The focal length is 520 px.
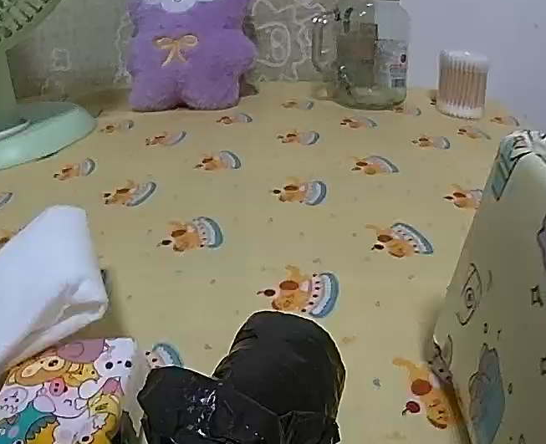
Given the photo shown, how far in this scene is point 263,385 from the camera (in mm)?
126

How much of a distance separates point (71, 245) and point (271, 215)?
15.1cm

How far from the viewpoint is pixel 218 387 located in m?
0.114

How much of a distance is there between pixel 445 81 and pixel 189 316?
43.8cm

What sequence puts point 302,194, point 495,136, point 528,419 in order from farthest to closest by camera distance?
point 495,136, point 302,194, point 528,419

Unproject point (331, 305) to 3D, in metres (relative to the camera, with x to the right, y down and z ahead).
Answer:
(0.027, 0.038, 0.235)

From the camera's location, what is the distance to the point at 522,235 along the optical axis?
12.9cm

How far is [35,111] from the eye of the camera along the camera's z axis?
20.02 inches

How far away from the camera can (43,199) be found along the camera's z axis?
35.2 cm

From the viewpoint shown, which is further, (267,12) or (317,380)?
(267,12)

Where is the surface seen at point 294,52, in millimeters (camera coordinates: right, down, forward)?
(31, -217, 631)

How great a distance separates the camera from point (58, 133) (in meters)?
0.460

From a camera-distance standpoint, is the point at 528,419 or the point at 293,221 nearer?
the point at 528,419

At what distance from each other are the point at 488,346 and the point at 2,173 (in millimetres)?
410

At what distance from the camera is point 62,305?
16.4 cm

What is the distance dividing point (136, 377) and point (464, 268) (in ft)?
0.394

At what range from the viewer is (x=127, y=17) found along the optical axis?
597 mm

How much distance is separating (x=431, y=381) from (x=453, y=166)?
0.246m

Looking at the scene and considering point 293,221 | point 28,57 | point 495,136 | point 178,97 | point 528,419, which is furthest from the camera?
point 28,57

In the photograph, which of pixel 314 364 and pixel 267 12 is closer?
pixel 314 364

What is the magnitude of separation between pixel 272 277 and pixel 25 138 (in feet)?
1.027

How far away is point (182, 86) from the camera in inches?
20.77

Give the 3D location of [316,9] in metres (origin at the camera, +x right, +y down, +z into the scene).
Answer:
(0.058, -0.268, 0.606)
